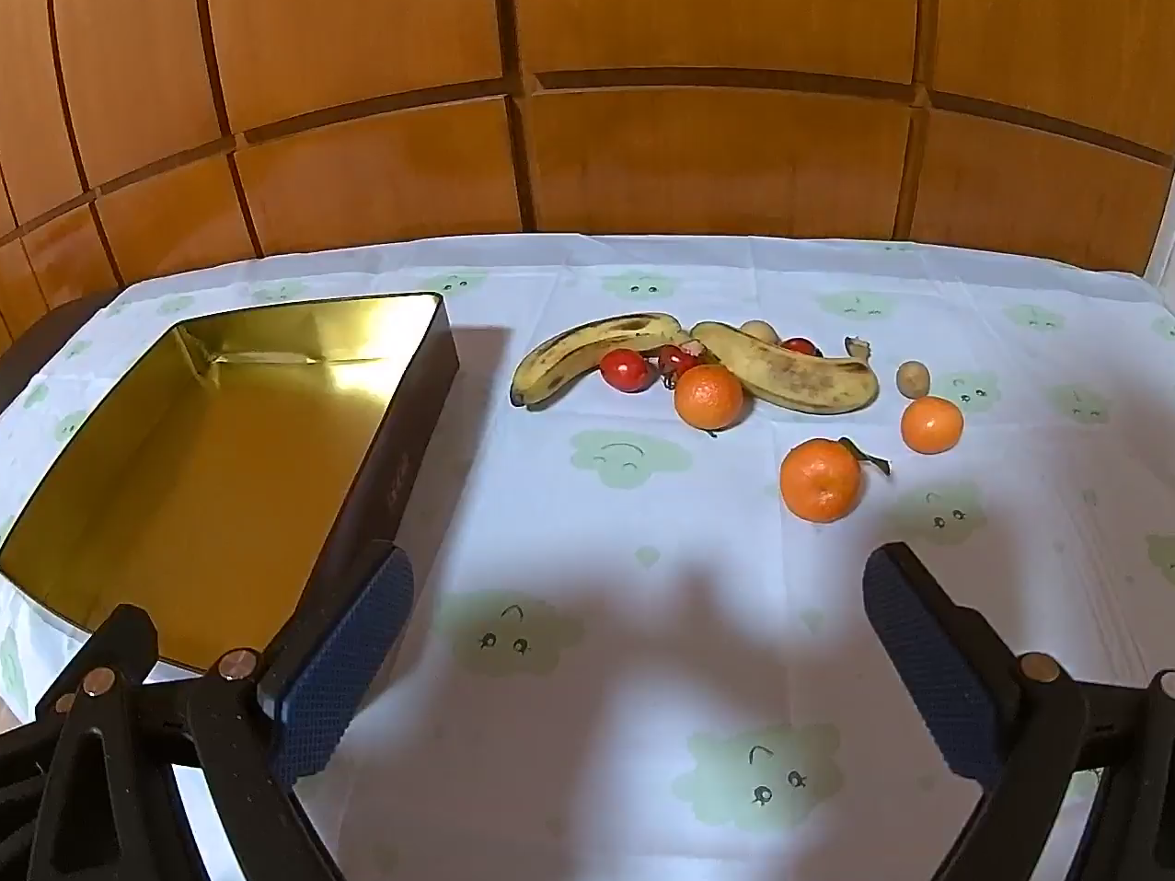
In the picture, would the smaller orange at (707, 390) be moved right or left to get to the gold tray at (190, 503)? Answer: left
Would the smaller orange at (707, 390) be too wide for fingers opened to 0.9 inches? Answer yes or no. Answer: yes
